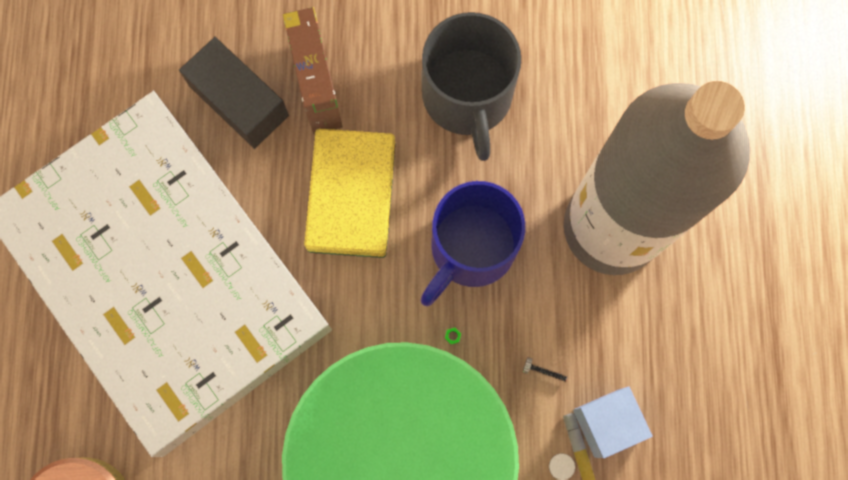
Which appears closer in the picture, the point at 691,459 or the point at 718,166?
the point at 718,166

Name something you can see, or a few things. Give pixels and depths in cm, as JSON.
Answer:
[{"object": "block", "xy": [612, 423], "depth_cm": 78.5}]

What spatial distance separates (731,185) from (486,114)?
26.4cm

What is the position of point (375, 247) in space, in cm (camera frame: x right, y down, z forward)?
(-4.1, 0.6, 83.3)

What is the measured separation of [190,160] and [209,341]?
0.155 m

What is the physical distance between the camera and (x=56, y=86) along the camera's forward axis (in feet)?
2.912

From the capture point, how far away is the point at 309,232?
835mm

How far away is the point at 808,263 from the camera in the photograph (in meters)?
0.856

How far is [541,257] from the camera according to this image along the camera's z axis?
33.72 inches

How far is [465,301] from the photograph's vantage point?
0.848 meters

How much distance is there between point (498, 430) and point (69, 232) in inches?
15.40

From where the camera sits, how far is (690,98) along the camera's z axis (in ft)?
1.896

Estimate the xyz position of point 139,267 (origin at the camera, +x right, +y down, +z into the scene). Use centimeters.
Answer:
(-23.6, 2.3, 81.3)

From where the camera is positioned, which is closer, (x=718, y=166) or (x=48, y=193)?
(x=718, y=166)

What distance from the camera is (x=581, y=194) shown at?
0.766 meters

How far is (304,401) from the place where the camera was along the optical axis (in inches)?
30.21

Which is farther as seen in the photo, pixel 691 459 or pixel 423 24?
pixel 423 24

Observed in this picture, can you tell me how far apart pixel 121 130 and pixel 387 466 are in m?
0.363
